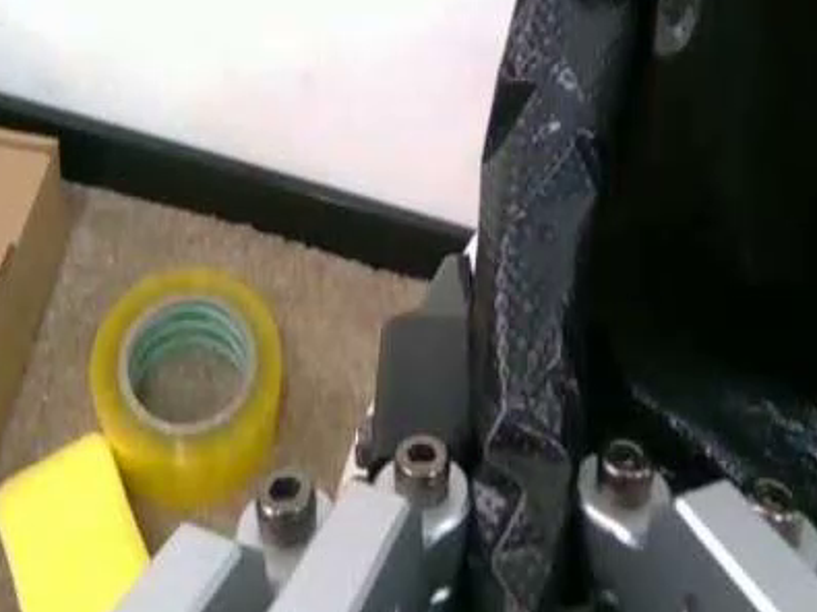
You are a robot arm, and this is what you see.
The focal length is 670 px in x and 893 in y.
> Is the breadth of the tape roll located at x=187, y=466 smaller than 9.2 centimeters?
No
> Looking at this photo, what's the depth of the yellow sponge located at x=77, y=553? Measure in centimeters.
That's 38.3 centimeters.
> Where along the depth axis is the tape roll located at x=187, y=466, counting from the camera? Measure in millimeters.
It's 416 millimeters away.
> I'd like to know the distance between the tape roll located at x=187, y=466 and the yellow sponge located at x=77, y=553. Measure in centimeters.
Straight line: 6.9 centimeters.
